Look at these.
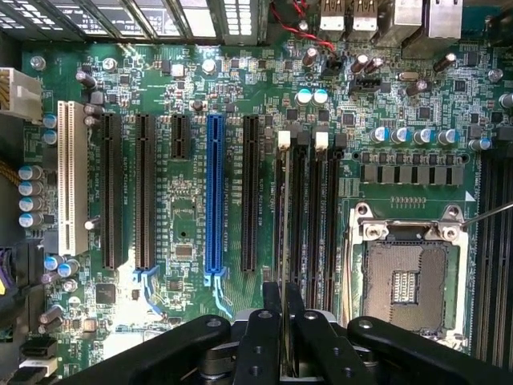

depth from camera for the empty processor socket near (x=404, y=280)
190 mm
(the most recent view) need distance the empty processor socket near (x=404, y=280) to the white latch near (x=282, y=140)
113 mm
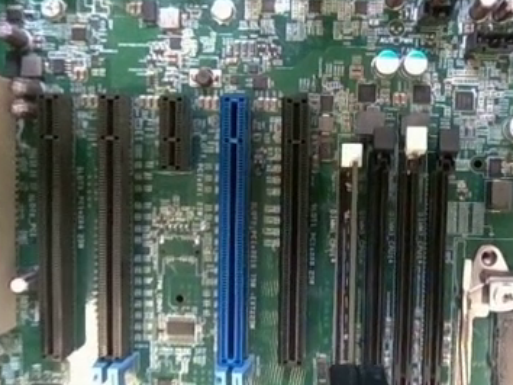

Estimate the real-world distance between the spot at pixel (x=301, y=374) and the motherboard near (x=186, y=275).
53 mm
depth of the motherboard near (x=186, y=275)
202 mm
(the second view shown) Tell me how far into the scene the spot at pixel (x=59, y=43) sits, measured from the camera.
204 mm
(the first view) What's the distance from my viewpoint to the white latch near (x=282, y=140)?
170 mm
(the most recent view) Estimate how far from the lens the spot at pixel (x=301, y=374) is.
198 mm
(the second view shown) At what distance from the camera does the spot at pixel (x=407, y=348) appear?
191 mm
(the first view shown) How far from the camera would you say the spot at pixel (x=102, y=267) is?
181 mm
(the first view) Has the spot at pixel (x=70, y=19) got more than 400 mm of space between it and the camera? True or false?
False
